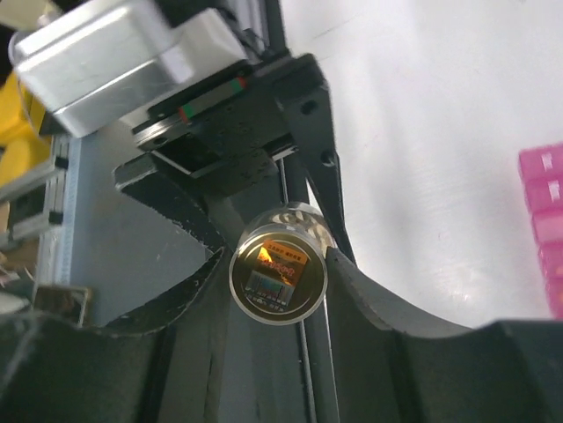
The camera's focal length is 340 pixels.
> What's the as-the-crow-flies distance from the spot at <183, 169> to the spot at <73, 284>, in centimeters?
Looks like 56.7 cm.
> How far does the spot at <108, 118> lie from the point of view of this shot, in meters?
The camera is 0.097 m from the spot at <108, 118>.
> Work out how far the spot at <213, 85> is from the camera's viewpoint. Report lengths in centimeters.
The camera is 14.4 cm from the spot at <213, 85>.
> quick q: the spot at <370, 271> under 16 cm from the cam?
no
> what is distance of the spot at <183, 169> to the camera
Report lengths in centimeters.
About 18.6 cm from the camera.
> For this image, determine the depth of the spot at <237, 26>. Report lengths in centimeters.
The depth is 18.9 cm.
